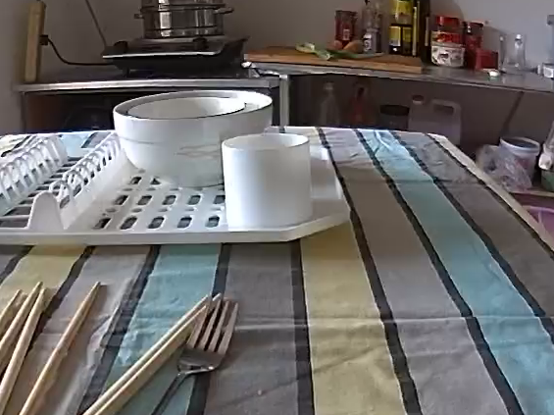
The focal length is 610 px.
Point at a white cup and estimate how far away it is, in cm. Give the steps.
Pixel: (263, 166)
Edge pixels: (223, 182), (310, 179)
Size in the image = √((310 − 223)² + (182 − 179)²) = 87 px
Real size ≈ 6.4 cm
Depth = focal length × real size / size in the image = 610 × 6.4 / 87 = 44.9 cm
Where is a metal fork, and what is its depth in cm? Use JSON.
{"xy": [203, 352], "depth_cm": 31.5}
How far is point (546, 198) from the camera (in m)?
1.54
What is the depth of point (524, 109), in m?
1.60
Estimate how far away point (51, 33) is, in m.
1.67
